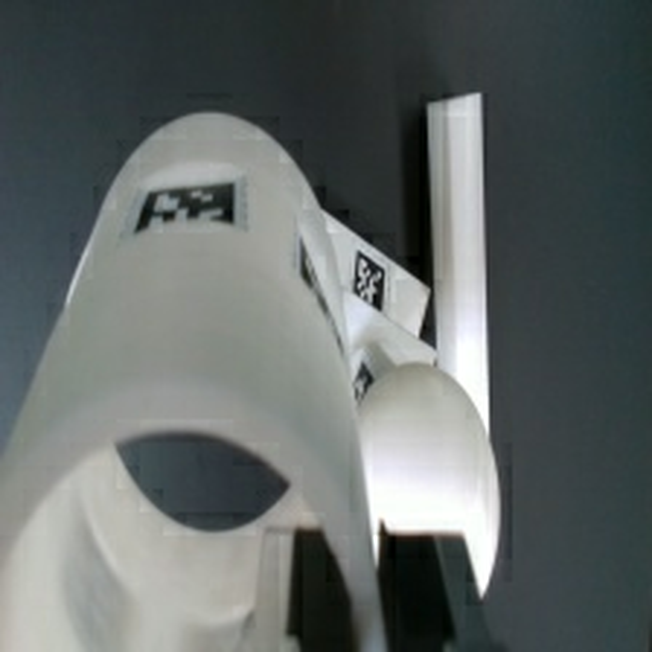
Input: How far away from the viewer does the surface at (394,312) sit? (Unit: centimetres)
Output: 29.1 centimetres
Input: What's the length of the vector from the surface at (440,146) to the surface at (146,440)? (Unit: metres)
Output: 0.204 metres
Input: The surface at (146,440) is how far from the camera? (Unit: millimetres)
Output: 281 millimetres
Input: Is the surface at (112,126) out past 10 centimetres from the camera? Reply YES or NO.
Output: YES
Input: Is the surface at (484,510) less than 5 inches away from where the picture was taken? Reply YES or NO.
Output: NO
